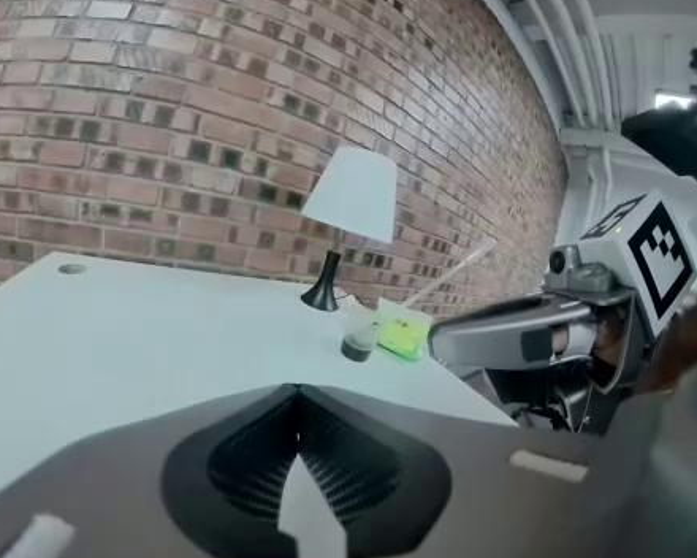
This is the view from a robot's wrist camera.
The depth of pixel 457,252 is 46 in.
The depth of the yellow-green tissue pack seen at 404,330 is 19 in.
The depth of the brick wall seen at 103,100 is 10 in.
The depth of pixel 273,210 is 23 in.
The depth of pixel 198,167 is 17 in.
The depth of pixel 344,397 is 4 in.
